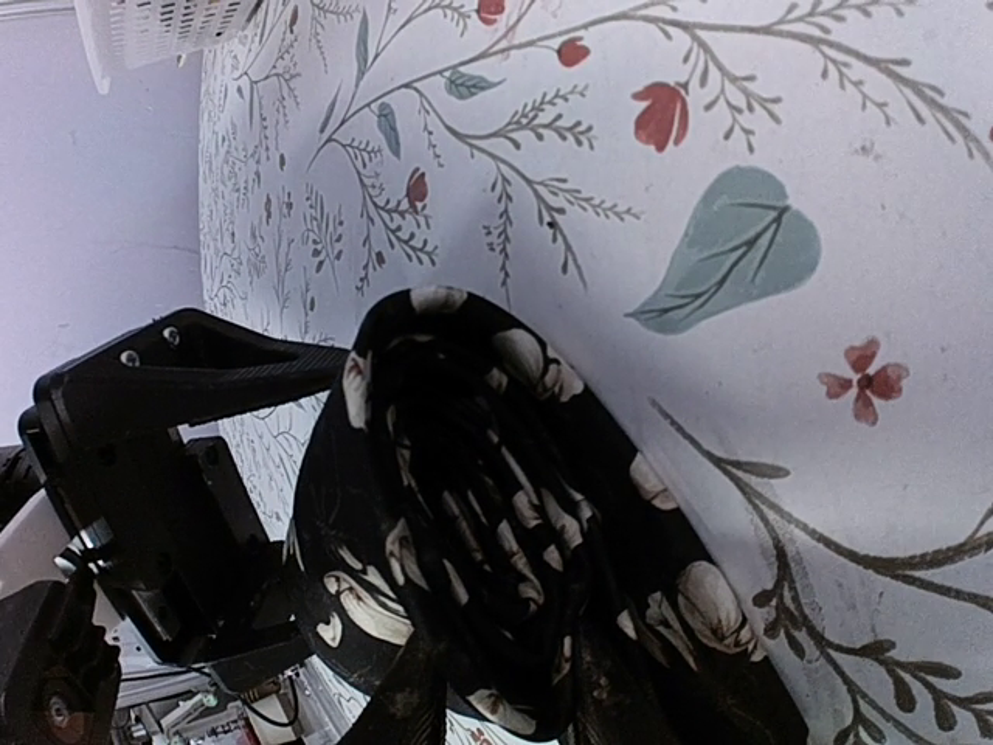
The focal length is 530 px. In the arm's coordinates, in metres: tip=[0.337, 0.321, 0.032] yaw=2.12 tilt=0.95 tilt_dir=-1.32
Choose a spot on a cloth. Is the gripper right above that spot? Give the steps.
Cloth: pixel (491, 551)
Going straight down, the gripper lands at: (584, 599)
Offset right in the image ≈ -0.005 m
Offset up in the image ≈ 0.018 m
Image right, in the arm's axes = (cos(yaw), sin(yaw)) = (cos(2.12), sin(2.12)) = (-0.522, 0.853)
Image up, in the arm's axes = (-sin(yaw), cos(yaw)) = (-0.853, -0.522)
Move = offset right * image right + offset up * image up = -0.005 * (-0.522, 0.853) + 0.018 * (-0.853, -0.522) = (-0.013, -0.014) m
Goal = tip + move = (0.337, 0.321) + (-0.013, -0.014) = (0.324, 0.307) m
Distance to move = sqrt((-0.013)^2 + (-0.014)^2) = 0.019 m
Lined up (within 0.02 m)? 0.019 < 0.02, so yes
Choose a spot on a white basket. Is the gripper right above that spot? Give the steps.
White basket: pixel (129, 34)
Going straight down, the gripper lands at: (584, 599)
Offset right in the image ≈ -0.250 m
Offset up in the image ≈ 0.220 m
Image right, in the arm's axes = (cos(yaw), sin(yaw)) = (cos(2.12), sin(2.12)) = (-0.522, 0.853)
Image up, in the arm's axes = (-sin(yaw), cos(yaw)) = (-0.853, -0.522)
Move = offset right * image right + offset up * image up = -0.250 * (-0.522, 0.853) + 0.220 * (-0.853, -0.522) = (-0.057, -0.328) m
Goal = tip + move = (0.337, 0.321) + (-0.057, -0.328) = (0.280, -0.007) m
Distance to move = sqrt((-0.057)^2 + (-0.328)^2) = 0.333 m
Lined up (within 0.02 m)? 0.333 >= 0.02, so no
